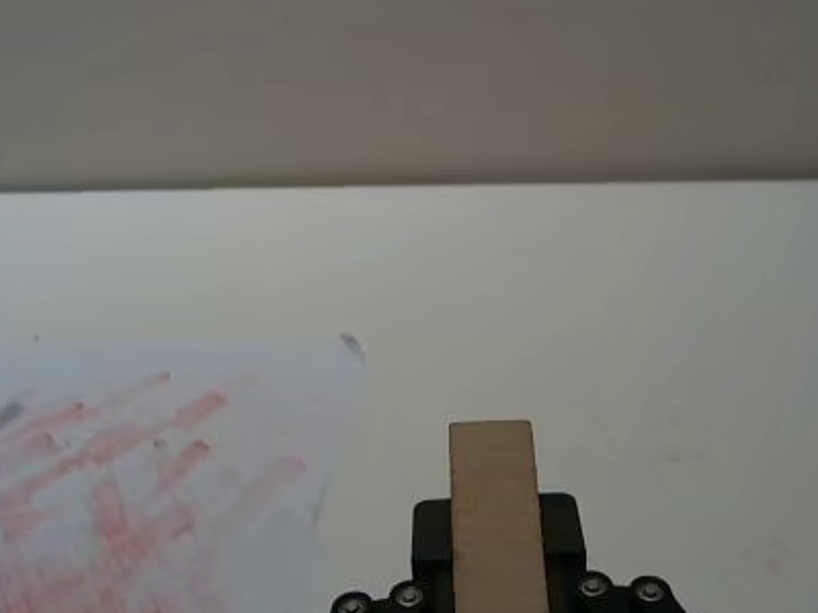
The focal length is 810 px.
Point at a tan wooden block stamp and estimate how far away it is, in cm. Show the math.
Location: (495, 540)
Edge pixels: (453, 551), (541, 545)
Size in pixels = sqrt((541 - 453)^2 + (551 - 545)^2) = 88 px
Actual size ≈ 1.6 cm
Distance from the camera = focal length * actual size / size in pixels = 810 * 1.6 / 88 = 14.7 cm
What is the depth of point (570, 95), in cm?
41.4
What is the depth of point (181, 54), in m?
0.445
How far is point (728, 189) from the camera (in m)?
0.399
